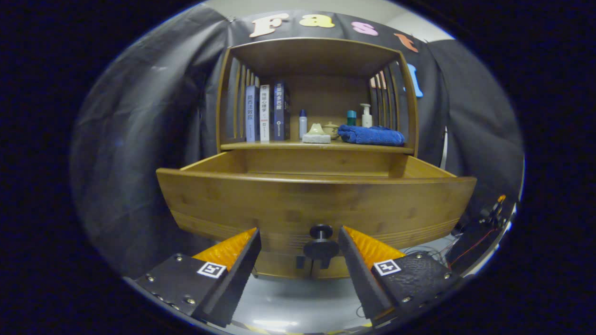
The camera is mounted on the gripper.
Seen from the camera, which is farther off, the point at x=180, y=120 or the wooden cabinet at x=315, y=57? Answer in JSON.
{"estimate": "point at x=180, y=120"}
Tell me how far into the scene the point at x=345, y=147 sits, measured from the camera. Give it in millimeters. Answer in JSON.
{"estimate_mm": 364}
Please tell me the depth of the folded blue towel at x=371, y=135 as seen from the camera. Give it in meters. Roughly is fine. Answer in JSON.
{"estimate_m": 0.38}
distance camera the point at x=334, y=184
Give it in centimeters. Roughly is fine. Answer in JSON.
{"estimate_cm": 14}
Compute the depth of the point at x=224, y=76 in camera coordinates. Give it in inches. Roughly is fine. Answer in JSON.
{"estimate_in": 13}
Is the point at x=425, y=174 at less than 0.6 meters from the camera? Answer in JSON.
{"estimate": true}
